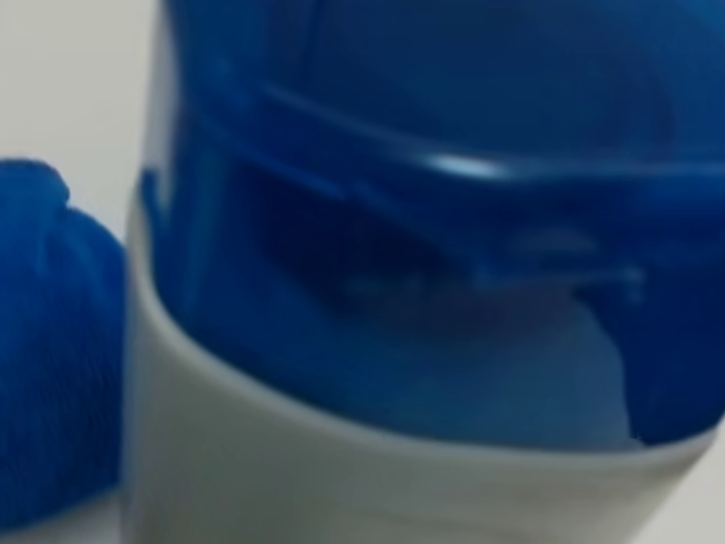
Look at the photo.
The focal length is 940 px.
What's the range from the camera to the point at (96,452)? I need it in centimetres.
17.4 cm.

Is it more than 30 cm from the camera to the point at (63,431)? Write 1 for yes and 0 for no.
0

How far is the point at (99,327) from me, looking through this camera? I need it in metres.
0.168 m.

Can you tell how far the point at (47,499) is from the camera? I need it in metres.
0.169 m.

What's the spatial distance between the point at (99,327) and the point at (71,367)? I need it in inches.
0.3 in.

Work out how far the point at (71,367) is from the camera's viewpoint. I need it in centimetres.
16.6 cm.

